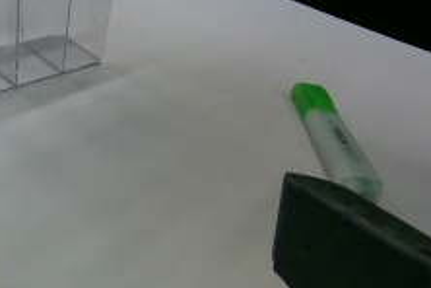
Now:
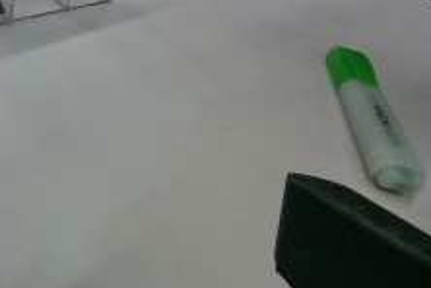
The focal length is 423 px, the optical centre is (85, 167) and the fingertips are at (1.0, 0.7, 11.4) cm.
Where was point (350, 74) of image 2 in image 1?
[311, 105]
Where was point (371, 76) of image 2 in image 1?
[329, 105]
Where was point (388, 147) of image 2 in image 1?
[348, 162]
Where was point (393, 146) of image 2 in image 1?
[352, 161]
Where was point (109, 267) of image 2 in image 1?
[115, 276]
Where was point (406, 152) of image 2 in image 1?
[364, 165]
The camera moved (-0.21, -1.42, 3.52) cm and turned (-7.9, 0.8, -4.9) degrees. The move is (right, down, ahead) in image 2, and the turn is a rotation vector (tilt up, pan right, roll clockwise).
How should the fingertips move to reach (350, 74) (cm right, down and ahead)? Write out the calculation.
Same point in image 1: (311, 105)
Lens distortion: small
Without the rotation = (311, 105) rotated by (7.9, -0.8, 4.9) degrees = (317, 65)
Shift in x = 317 - 350 = -33 px
Pixels from centre = 317 - 85 = 232 px
Depth = (focal length * move right - pixels from centre * move ahead) / shift = (423 * (-0.21) - 232 * 3.52) / (-33) = (-88.83 - 816.64) / (-33) = -905.47 / (-33) = 27.4 cm
Right of the camera ≈ 17.3 cm
Down from the camera ≈ -6.1 cm
Offset = (right, down, depth) - fingertips = (17.3, -6.1, 27.4) - (1.0, 0.7, 11.4) = (16.3, -6.8, 16.0) cm
Between the fingers? no
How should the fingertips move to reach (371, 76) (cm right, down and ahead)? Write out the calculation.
Same point in image 1: (329, 105)
Lens distortion: small
Without the rotation = (329, 105) rotated by (7.9, -0.8, 4.9) degrees = (335, 66)
Shift in x = 335 - 371 = -36 px
Pixels from centre = 335 - 85 = 250 px
Depth = (focal length * move right - pixels from centre * move ahead) / shift = (423 * (-0.21) - 250 * 3.52) / (-36) = (-88.83 - 880) / (-36) = -968.83 / (-36) = 26.9 cm
Right of the camera ≈ 18.4 cm
Down from the camera ≈ -5.8 cm
Offset = (right, down, depth) - fingertips = (18.4, -5.8, 26.9) - (1.0, 0.7, 11.4) = (17.4, -6.5, 15.5) cm
Between the fingers? no
